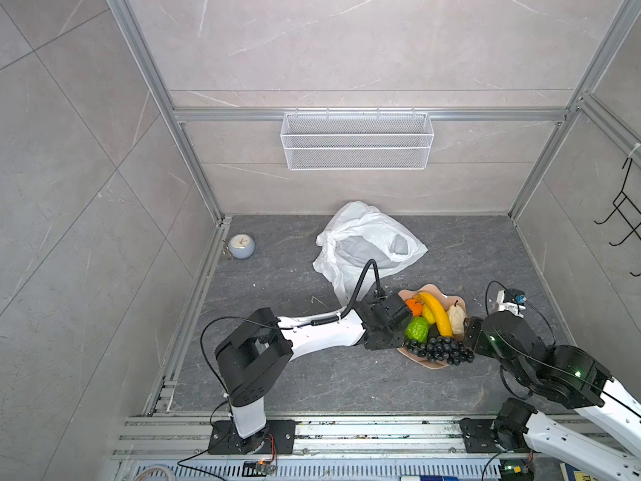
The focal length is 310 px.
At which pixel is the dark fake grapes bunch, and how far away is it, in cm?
(449, 351), 79.1 cm
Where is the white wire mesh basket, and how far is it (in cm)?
(408, 145), 89.6 cm
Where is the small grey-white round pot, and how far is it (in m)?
(241, 246), 1.081 m
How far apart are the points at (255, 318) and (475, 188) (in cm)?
97.0
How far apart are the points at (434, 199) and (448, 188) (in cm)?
7.1
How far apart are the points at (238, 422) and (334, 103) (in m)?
0.837
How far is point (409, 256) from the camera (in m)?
1.008
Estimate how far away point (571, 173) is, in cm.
96.5
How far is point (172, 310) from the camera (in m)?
0.977
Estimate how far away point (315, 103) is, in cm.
91.9
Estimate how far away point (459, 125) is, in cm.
98.8
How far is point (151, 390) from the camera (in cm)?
87.2
